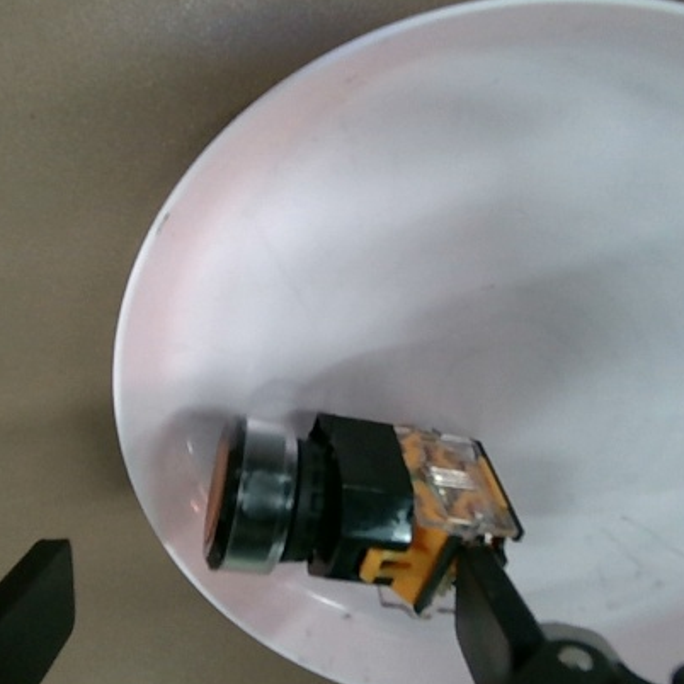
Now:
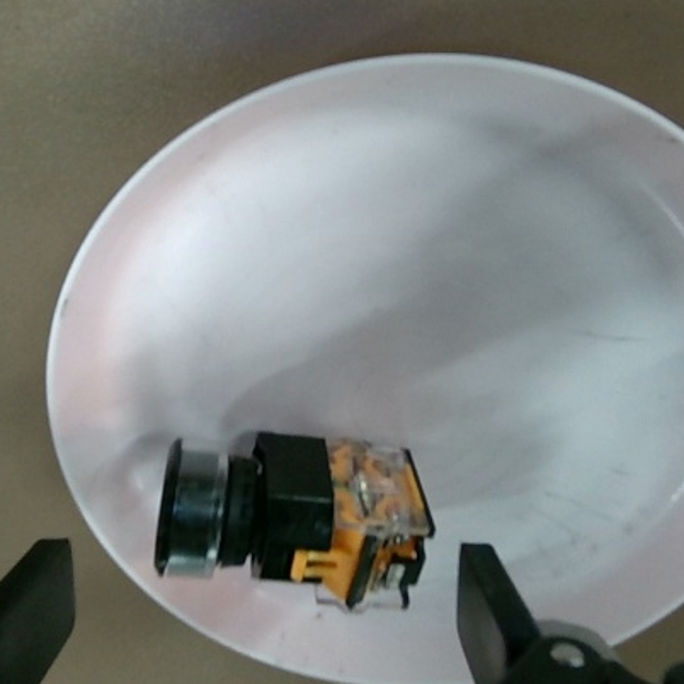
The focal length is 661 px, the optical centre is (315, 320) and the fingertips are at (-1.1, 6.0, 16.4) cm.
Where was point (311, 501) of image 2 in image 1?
[390, 494]
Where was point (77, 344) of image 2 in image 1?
[160, 272]
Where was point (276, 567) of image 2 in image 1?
[345, 565]
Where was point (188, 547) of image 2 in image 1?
[250, 539]
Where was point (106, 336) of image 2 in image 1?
[190, 266]
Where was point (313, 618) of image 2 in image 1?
[343, 617]
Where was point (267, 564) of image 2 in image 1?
[338, 561]
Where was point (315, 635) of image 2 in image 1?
[344, 635]
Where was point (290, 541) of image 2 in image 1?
[366, 538]
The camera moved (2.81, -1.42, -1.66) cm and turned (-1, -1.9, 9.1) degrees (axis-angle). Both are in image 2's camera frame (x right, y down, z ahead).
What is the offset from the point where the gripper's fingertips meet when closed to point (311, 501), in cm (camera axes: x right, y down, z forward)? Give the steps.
Match in image 1: (390, 494)
Lens distortion: small
Corrected for the turn = (390, 494) rotated by (1, 1.9, -9.1) degrees = (438, 467)
Disparity in x = 438 - 311 = 127 px
Pixels from centre = 438 - 315 = 123 px
Depth = (focal length * move right - pixels from centre * move ahead) / disparity = (661 * 2.81 - 123 * (-1.66)) / 127 = (1857.41 - (-204.18)) / 127 = 2061.59 / 127 = 16.2 cm
Right of the camera = (x - centre x) * depth / focal length = (311 - 315) * 16.2 / 661 = -0.1 cm
Down from the camera = (y - centre y) * depth / focal length = (501 - 320) * 16.2 / 661 = 4.4 cm
From the fingertips = (right, down, depth) - fingertips = (-0.1, 4.4, 16.2) - (-1.1, 6.0, 16.4) = (1.0, -1.6, -0.2) cm
Would the fingertips close on that exact spot? maybe
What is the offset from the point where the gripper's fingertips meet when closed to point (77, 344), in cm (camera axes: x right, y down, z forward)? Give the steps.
Match in image 1: (160, 272)
Lens distortion: small
Corrected for the turn = (160, 272) rotated by (1, 1.9, -9.1) degrees = (176, 284)
Disparity in x = 176 - 77 = 99 px
Pixels from centre = 176 - 315 = -139 px
Depth = (focal length * move right - pixels from centre * move ahead) / disparity = (661 * 2.81 - (-139) * (-1.66)) / 99 = (1857.41 - 230.74) / 99 = 1626.67 / 99 = 16.4 cm
Right of the camera = (x - centre x) * depth / focal length = (77 - 315) * 16.4 / 661 = -5.9 cm
Down from the camera = (y - centre y) * depth / focal length = (344 - 320) * 16.4 / 661 = 0.6 cm
From the fingertips = (right, down, depth) - fingertips = (-5.9, 0.6, 16.4) - (-1.1, 6.0, 16.4) = (-4.8, -5.4, 0.0) cm
Would the fingertips close on that exact spot? no
